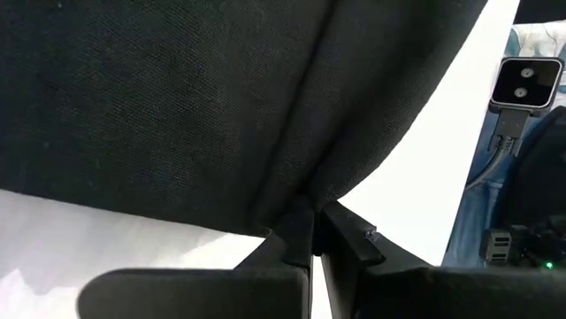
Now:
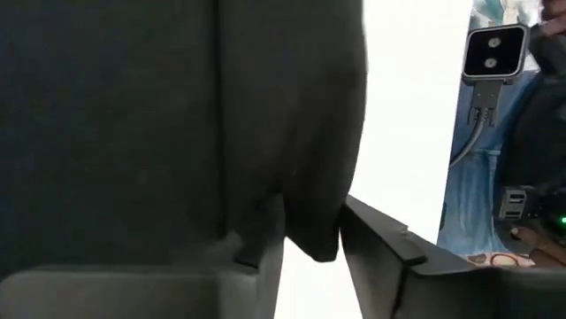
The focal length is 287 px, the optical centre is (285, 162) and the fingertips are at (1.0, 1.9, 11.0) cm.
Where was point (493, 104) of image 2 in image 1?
[517, 133]
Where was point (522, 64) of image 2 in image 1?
[553, 98]
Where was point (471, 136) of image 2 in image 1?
[490, 162]
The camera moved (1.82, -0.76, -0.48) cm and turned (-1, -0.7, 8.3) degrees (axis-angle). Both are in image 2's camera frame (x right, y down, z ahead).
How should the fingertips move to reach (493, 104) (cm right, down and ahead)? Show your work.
In image 1: (517, 133)
Lens distortion: small
With the camera's turn undone = (517, 133) rotated by (1, 0.7, -8.3) degrees = (516, 94)
Disparity in x = 516 - 493 = 23 px
Pixels from centre = 516 - 285 = 231 px
Depth = (focal length · move right - pixels from centre · move ahead) / disparity = (287 · 1.82 - 231 · (-0.48)) / 23 = (522.34 - (-110.88)) / 23 = 633.22 / 23 = 27.5 cm
Right of the camera ≈ 20.1 cm
Down from the camera ≈ -5.6 cm
Offset = (right, down, depth) - fingertips = (20.1, -5.6, 27.5) - (1.0, 1.9, 11.0) = (19.1, -7.5, 16.5) cm
Is that point where the fingertips would close? no
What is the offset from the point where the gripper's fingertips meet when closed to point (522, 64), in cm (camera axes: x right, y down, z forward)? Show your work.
In image 1: (553, 98)
Lens distortion: small
With the camera's turn undone = (553, 98) rotated by (1, 0.7, -8.3) degrees = (548, 53)
Disparity in x = 548 - 522 = 26 px
Pixels from centre = 548 - 285 = 263 px
Depth = (focal length · move right - pixels from centre · move ahead) / disparity = (287 · 1.82 - 263 · (-0.48)) / 26 = (522.34 - (-126.24)) / 26 = 648.58 / 26 = 24.9 cm
Right of the camera ≈ 20.8 cm
Down from the camera ≈ -8.6 cm
Offset = (right, down, depth) - fingertips = (20.8, -8.6, 24.9) - (1.0, 1.9, 11.0) = (19.8, -10.5, 13.9) cm
Is that point where the fingertips would close? no
